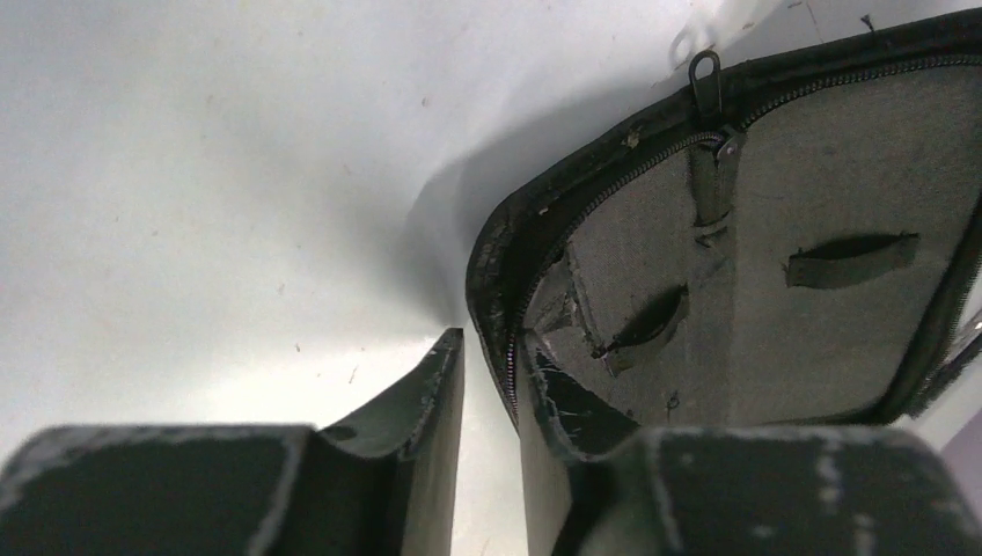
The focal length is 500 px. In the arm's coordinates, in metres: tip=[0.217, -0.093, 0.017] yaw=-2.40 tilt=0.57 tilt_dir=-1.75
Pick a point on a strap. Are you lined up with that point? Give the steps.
Strap: at (843, 263)
Going straight down, the gripper lands at: (489, 342)
Gap right in the picture ≈ 0.141 m
Gap up in the picture ≈ 0.000 m
Picture right, in the arm's axes = (cos(yaw), sin(yaw)) = (cos(-2.40), sin(-2.40)) = (-0.737, -0.675)
Picture up, in the arm's axes = (-sin(yaw), cos(yaw)) = (0.675, -0.737)
Move = gap right × picture right + gap up × picture up = 0.141 × (-0.737, -0.675) + 0.000 × (0.675, -0.737) = (-0.104, -0.095) m
Target = tip + move = (0.217, -0.093) + (-0.104, -0.095) = (0.113, -0.188) m
Length of the move = √((-0.104)² + (-0.095)²) = 0.141 m
Lined up (within 0.02 m)? 0.141 ≥ 0.02, so no
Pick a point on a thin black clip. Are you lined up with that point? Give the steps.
Thin black clip: at (706, 87)
Going straight down, the gripper lands at: (489, 342)
Gap right in the picture ≈ 0.073 m
Gap up in the picture ≈ 0.066 m
Picture right, in the arm's axes = (cos(yaw), sin(yaw)) = (cos(-2.40), sin(-2.40)) = (-0.737, -0.675)
Picture up, in the arm's axes = (-sin(yaw), cos(yaw)) = (0.675, -0.737)
Move = gap right × picture right + gap up × picture up = 0.073 × (-0.737, -0.675) + 0.066 × (0.675, -0.737) = (-0.009, -0.098) m
Target = tip + move = (0.217, -0.093) + (-0.009, -0.098) = (0.208, -0.191) m
Length of the move = √((-0.009)² + (-0.098)²) = 0.098 m
Lined up (within 0.02 m)? 0.098 ≥ 0.02, so no
